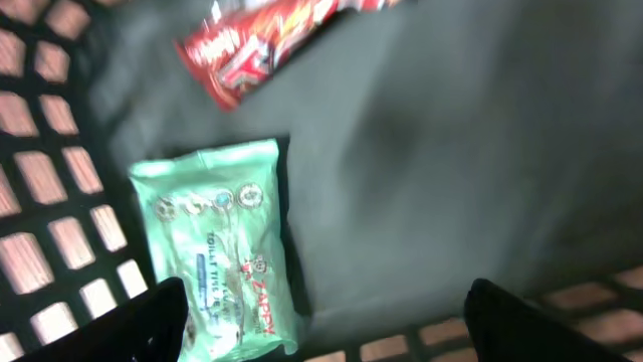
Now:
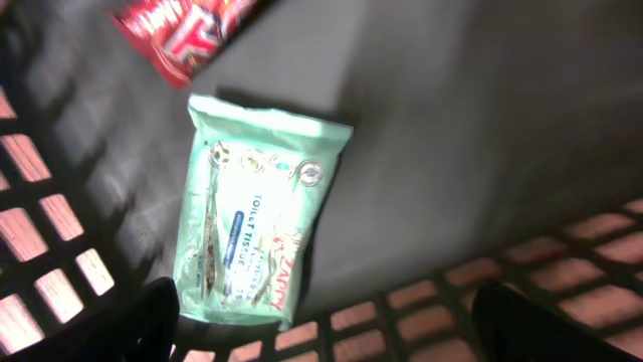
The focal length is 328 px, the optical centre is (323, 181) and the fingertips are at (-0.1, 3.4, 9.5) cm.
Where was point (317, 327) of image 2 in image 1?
[345, 356]
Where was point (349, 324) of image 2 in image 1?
[378, 357]
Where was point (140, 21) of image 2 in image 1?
[200, 49]
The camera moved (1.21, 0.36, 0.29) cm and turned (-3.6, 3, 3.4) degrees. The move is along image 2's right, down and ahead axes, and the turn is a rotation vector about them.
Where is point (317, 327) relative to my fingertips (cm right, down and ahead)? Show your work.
Match in image 1: (345, 356)
Lens distortion: small
Corrected for the turn = (345, 356) rotated by (3.6, -3, -3.4) degrees = (337, 329)
Disparity in x = 337 - 317 = 20 px
Pixels from centre = 337 - 323 = 14 px
Depth = (focal length * move right - pixels from centre * move ahead) / disparity = (328 * 1.21 - 14 * 0.29) / 20 = (396.88 - 4.06) / 20 = 392.82 / 20 = 19.6 cm
Right of the camera = (x - centre x) * depth / focal length = (317 - 323) * 19.6 / 328 = -0.4 cm
Down from the camera = (y - centre y) * depth / focal length = (327 - 181) * 19.6 / 328 = 8.7 cm
Offset = (right, down, depth) - fingertips = (-0.4, 8.7, 19.6) - (-0.1, 3.4, 9.5) = (-0.3, 5.3, 10.1) cm
Is that point where the fingertips would close? no
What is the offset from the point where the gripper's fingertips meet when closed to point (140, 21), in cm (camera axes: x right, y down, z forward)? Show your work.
Match in image 1: (200, 49)
Lens distortion: small
Corrected for the turn = (200, 49) rotated by (3.6, -3, -3.4) degrees = (168, 30)
Disparity in x = 168 - 140 = 28 px
Pixels from centre = 168 - 323 = -155 px
Depth = (focal length * move right - pixels from centre * move ahead) / disparity = (328 * 1.21 - (-155) * 0.29) / 28 = (396.88 - (-44.95)) / 28 = 441.83 / 28 = 15.8 cm
Right of the camera ~ -9.0 cm
Down from the camera ~ -7.8 cm
Offset = (right, down, depth) - fingertips = (-9.0, -7.8, 15.8) - (-0.1, 3.4, 9.5) = (-8.9, -11.2, 6.3) cm
Is that point where the fingertips would close? no
